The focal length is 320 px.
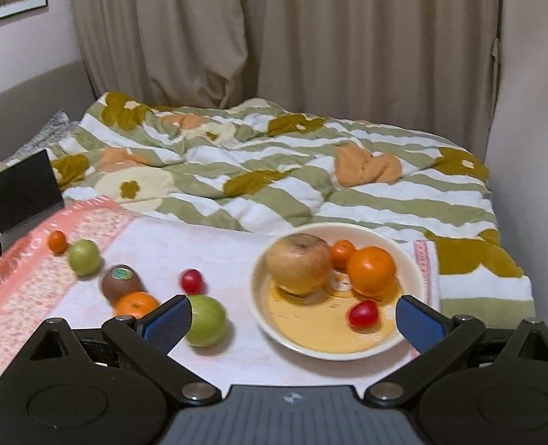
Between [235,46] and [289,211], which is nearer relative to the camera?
[289,211]

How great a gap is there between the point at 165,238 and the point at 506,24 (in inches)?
52.68

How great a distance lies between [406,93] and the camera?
4.115ft

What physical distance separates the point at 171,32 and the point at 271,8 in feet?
1.572

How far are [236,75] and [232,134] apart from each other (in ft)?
1.137

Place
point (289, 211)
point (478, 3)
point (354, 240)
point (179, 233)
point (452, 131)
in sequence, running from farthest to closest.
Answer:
point (452, 131) > point (478, 3) > point (289, 211) > point (179, 233) > point (354, 240)

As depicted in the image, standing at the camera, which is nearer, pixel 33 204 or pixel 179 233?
pixel 179 233

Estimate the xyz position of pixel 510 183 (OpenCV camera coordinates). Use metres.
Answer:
(0.814, -0.138, 0.888)

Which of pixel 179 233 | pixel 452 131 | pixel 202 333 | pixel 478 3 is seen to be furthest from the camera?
pixel 452 131

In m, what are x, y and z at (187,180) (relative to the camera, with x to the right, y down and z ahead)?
(-0.257, -0.124, 0.922)

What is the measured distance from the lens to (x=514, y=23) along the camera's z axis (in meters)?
0.735

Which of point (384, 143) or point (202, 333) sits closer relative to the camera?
point (202, 333)

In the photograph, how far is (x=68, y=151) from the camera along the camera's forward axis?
1.100 meters

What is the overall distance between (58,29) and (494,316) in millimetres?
2180

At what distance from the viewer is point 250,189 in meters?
0.867

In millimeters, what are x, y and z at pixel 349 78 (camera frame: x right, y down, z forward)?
(329, -638, 1298)

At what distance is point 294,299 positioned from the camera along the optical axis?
0.360 meters

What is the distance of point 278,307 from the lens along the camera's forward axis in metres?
0.352

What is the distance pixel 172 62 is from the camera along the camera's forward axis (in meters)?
1.358

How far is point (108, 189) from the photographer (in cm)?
90.0

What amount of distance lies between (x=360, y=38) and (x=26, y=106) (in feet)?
5.209

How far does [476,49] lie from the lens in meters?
0.995

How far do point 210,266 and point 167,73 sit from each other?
1339mm
